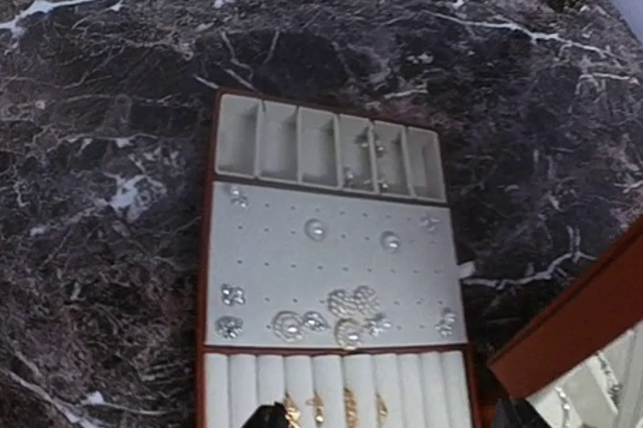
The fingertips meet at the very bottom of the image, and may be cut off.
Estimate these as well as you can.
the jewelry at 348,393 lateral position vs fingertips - Left 0.8 inches
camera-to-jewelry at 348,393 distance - 9.0 inches
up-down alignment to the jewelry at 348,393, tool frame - Down 4.3 inches
